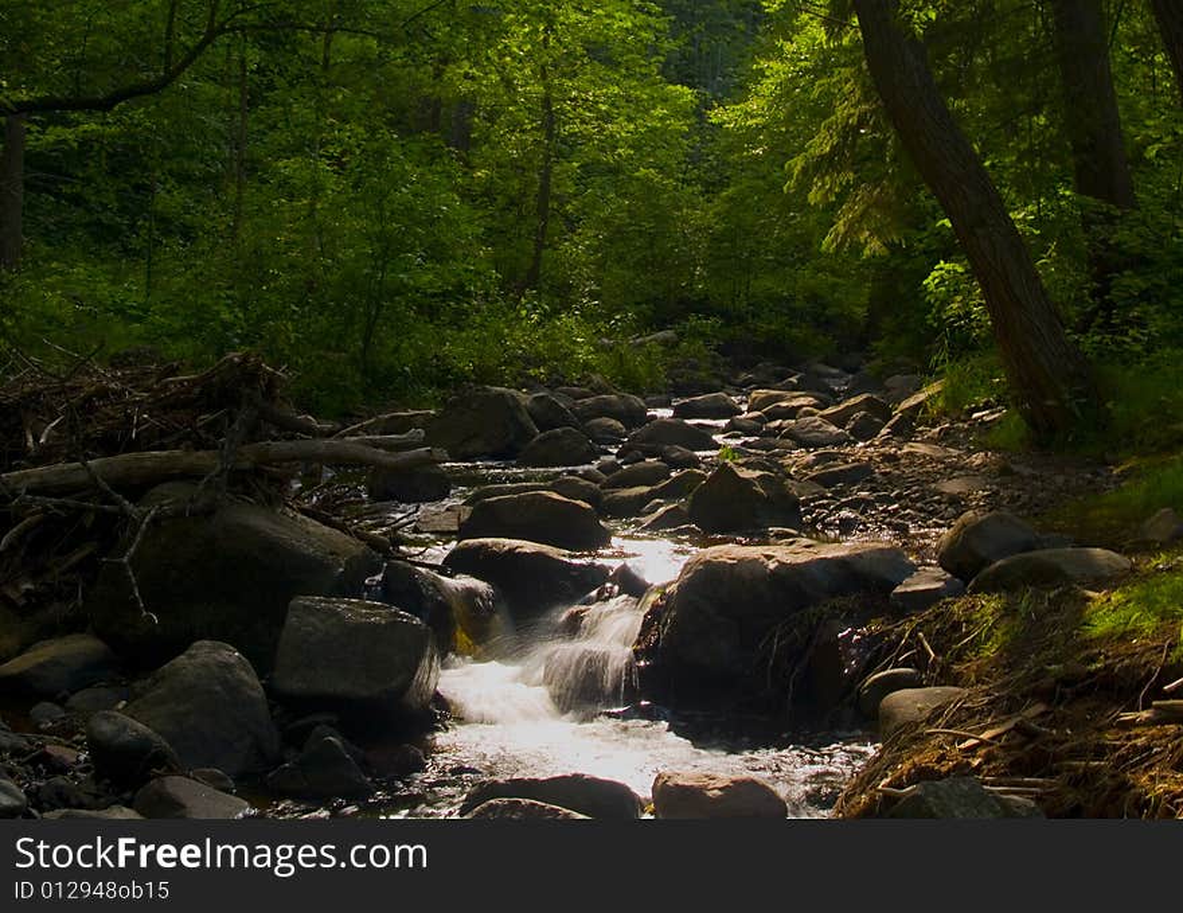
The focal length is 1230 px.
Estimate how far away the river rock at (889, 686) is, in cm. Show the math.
Endpoints: (859, 711), (918, 670)
Physical span ≈ 39.9 cm
Span in pixels = sqrt((918 - 859)^2 + (711 - 670)^2) = 72 px
Distance = focal length * physical span / span in pixels = 1230 * 39.9 / 72 = 681.6 cm
